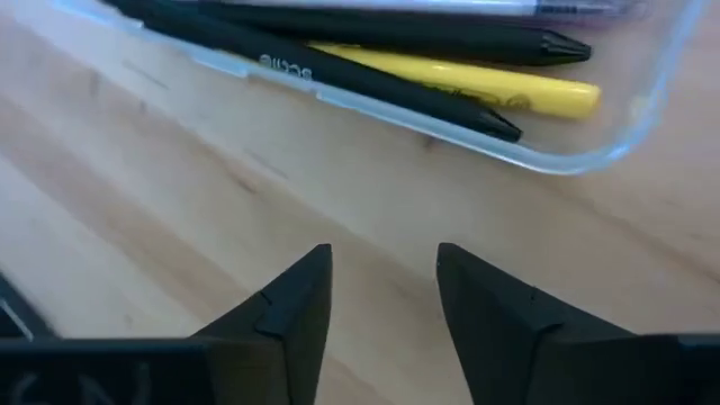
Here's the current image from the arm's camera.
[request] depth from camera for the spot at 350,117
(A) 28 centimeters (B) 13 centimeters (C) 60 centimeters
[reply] (B) 13 centimeters
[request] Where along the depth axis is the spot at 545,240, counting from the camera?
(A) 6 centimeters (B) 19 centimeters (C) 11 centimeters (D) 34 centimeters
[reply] (C) 11 centimeters
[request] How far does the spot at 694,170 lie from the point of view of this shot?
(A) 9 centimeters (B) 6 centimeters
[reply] (A) 9 centimeters
